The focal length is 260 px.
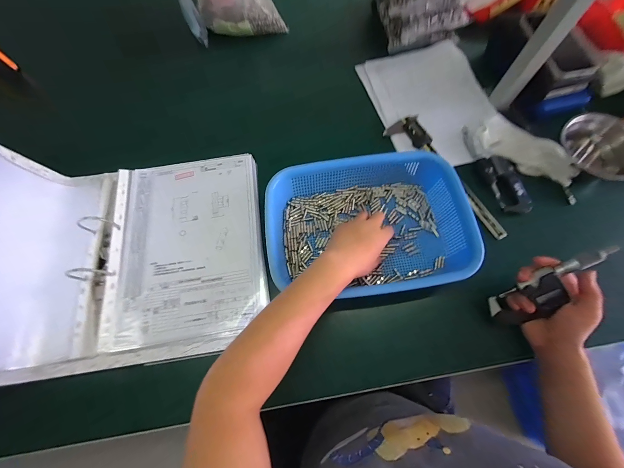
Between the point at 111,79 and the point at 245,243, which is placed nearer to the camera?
the point at 245,243

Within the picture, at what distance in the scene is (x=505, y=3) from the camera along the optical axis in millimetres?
544

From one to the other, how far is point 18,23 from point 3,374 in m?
0.852

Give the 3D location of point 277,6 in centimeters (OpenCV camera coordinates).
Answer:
(-8.1, -53.0, 61.5)

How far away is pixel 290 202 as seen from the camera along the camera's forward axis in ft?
1.496

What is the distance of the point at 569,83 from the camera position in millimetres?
442

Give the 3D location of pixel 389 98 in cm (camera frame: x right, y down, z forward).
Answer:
(15.8, -27.7, 53.8)

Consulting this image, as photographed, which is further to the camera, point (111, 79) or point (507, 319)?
point (111, 79)

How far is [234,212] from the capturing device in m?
0.445

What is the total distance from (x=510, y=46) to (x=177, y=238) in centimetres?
70.3

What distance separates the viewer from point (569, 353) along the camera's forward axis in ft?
1.054

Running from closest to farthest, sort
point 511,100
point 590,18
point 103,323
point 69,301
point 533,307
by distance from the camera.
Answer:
point 533,307, point 103,323, point 69,301, point 511,100, point 590,18

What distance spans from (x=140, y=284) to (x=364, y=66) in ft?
1.974

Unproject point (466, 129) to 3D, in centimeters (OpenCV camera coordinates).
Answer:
(28.8, -19.5, 49.2)

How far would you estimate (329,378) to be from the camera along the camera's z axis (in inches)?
21.33

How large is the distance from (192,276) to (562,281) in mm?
512

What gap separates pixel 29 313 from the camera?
373 millimetres

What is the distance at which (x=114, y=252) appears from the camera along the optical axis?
415 millimetres

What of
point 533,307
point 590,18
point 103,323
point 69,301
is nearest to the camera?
point 533,307

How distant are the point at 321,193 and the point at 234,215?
0.501 feet

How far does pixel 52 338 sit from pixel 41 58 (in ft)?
2.557

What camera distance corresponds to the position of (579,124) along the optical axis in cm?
45.6
